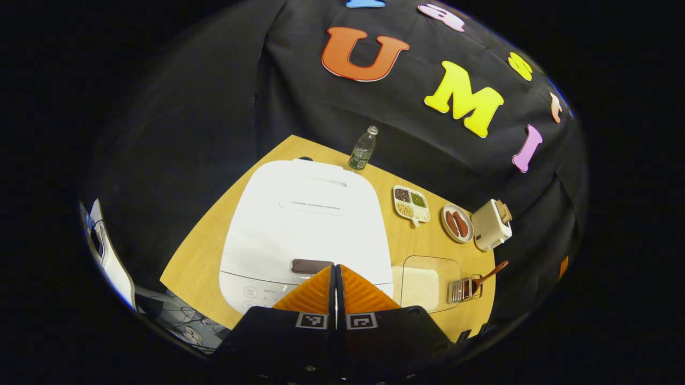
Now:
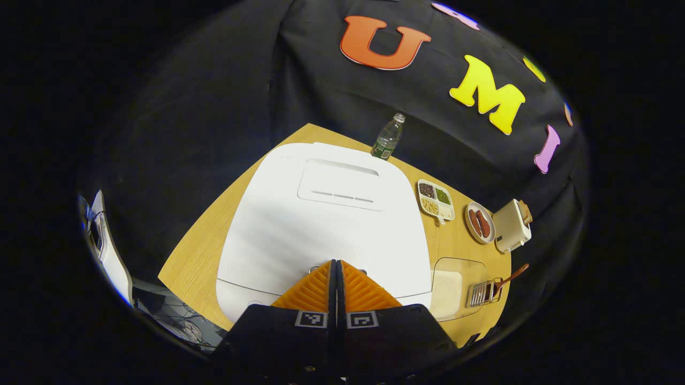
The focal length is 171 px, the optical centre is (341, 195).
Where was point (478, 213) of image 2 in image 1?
[455, 214]
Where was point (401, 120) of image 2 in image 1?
[374, 132]
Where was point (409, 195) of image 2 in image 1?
[374, 204]
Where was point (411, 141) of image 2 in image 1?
[389, 149]
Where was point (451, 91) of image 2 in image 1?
[426, 99]
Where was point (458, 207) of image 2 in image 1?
[434, 209]
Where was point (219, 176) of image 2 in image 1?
[210, 186]
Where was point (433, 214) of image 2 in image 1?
[408, 217]
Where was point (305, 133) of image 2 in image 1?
[289, 144]
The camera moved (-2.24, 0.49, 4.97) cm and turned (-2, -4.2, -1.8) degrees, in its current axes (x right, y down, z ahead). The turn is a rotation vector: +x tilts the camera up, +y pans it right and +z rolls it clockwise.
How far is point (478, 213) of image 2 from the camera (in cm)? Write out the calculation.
In image 1: (455, 214)
Lens distortion: too large to triangulate
Estimated depth ≈ 50.2 cm
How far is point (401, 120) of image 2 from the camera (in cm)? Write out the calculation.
In image 1: (374, 132)
Lens distortion: too large to triangulate
Estimated depth ≈ 38.8 cm
